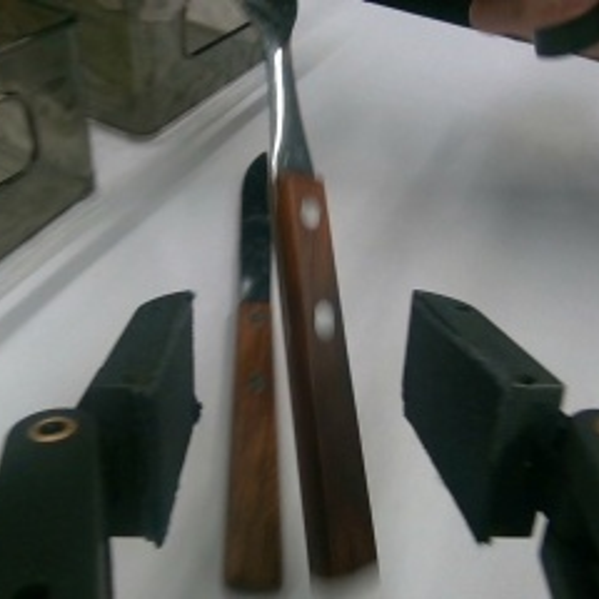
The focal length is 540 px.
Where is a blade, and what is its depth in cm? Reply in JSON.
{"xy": [253, 185], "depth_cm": 25.5}
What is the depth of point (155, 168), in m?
0.27
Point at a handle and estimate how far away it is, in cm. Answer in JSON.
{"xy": [338, 517], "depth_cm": 9.3}
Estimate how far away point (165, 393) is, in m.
0.08
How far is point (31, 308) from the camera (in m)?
0.20
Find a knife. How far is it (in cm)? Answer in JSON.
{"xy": [253, 512], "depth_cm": 14.6}
